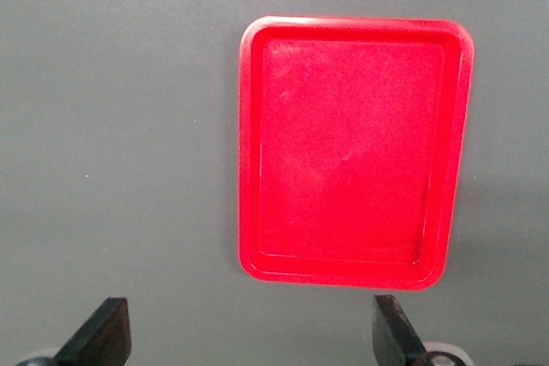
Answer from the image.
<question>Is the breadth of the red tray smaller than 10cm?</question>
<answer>No.</answer>
